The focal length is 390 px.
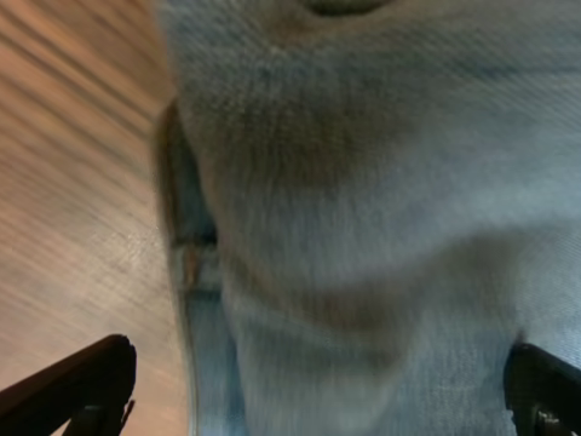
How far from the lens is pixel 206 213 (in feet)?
0.39

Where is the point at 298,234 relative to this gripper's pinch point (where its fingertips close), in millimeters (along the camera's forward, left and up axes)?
(23, 5, 29)

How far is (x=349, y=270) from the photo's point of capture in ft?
0.39

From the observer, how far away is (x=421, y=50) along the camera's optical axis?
0.10m

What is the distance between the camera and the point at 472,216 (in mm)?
116

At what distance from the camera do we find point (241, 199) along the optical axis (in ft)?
0.38

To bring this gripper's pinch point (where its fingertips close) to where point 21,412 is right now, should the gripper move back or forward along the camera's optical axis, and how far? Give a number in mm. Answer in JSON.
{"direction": "back", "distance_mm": 30}

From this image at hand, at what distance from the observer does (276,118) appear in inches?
4.18

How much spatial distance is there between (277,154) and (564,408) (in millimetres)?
87

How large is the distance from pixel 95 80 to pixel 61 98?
0.036 ft

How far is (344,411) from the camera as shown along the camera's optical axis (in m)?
0.14

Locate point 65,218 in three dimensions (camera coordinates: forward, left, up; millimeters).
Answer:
(123, 67, 0)

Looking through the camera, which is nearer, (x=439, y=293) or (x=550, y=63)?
(x=550, y=63)

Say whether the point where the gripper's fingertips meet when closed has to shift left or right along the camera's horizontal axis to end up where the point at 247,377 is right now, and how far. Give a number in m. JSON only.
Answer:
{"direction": "left", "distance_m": 0.022}

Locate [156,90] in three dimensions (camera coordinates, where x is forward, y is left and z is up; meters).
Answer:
(0.107, 0.035, 0.034)

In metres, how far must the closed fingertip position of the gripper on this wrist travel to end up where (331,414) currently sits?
0.06

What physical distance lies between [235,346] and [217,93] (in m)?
0.08

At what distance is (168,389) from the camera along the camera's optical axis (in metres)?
0.15

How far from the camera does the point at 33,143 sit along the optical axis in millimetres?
114

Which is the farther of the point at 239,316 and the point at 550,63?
the point at 239,316

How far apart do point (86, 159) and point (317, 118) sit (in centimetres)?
6.6

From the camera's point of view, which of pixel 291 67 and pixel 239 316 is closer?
pixel 291 67

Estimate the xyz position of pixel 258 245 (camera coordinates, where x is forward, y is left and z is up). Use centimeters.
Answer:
(12.0, 0.9, -0.8)

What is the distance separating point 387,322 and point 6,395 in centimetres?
10.1
